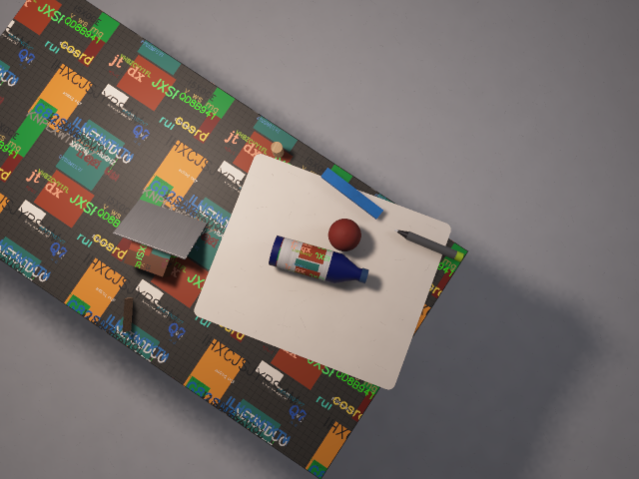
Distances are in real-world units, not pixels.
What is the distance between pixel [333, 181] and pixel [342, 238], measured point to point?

About 13.2 centimeters.

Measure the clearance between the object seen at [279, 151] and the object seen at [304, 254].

About 16.6 centimeters.

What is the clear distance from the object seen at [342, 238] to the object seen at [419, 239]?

About 7.3 centimeters.

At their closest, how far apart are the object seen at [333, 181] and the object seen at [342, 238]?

About 3.8 centimeters.

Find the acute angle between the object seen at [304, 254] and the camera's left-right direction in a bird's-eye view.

About 16 deg.

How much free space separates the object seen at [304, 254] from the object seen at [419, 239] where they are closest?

About 10.0 centimeters.

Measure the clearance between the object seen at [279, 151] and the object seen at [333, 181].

About 9.3 centimeters.

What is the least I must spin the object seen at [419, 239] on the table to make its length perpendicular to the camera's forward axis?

About 23 deg.

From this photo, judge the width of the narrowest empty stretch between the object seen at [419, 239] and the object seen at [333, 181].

About 4.2 centimeters.

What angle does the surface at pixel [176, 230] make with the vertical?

About 50 deg.

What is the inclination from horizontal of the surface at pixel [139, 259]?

About 0 deg.

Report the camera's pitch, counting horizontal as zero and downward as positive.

About 86 deg.

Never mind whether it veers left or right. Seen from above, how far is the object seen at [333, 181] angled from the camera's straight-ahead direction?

About 52 deg.

